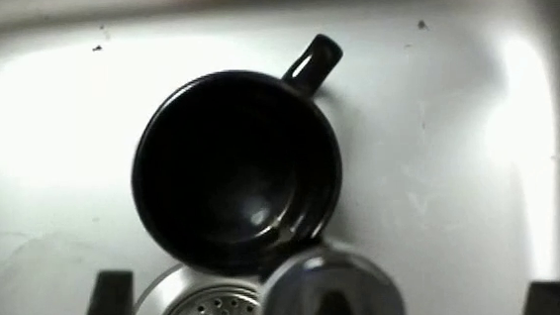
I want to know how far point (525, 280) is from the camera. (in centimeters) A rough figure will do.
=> 42 cm
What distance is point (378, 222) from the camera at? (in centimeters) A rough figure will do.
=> 43 cm
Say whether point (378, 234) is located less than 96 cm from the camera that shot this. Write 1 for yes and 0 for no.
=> 1
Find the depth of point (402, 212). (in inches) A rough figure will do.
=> 17 in
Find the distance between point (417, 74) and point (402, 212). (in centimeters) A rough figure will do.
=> 8 cm
